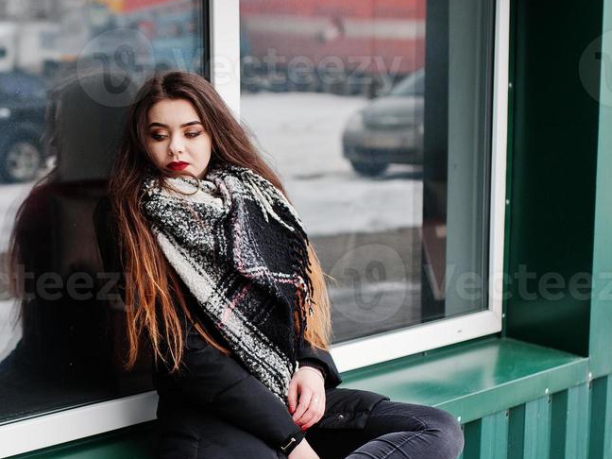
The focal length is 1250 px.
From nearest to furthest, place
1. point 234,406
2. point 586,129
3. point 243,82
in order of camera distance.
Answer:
point 234,406 → point 243,82 → point 586,129

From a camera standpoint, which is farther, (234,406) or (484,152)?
(484,152)

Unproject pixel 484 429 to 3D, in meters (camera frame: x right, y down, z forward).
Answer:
(0.55, 0.62, 3.91)

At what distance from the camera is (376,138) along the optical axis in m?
4.12

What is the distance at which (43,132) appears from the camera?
305cm

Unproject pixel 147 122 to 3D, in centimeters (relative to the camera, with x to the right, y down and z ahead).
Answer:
(-39, -26, 307)

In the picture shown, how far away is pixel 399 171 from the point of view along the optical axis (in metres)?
4.19

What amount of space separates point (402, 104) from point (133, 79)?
119 centimetres

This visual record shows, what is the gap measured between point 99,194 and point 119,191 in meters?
0.22

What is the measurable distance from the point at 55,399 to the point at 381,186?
1453mm

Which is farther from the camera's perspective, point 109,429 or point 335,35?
point 335,35

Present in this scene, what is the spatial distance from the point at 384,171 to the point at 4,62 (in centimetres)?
157

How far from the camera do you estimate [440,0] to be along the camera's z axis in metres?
4.16

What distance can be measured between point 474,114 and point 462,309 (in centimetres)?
67

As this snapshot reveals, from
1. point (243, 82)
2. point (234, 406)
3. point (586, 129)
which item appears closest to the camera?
point (234, 406)

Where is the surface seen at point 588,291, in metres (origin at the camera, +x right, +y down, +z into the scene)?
(0.93, 0.21, 4.23)

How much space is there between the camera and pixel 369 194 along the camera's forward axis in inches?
161

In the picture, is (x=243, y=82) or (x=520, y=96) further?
(x=520, y=96)

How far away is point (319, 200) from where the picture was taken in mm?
3927

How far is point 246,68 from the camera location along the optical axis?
3523mm

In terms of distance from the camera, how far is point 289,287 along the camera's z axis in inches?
122

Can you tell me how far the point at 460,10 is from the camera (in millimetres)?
4225

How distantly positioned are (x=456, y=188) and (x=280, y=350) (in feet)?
4.80
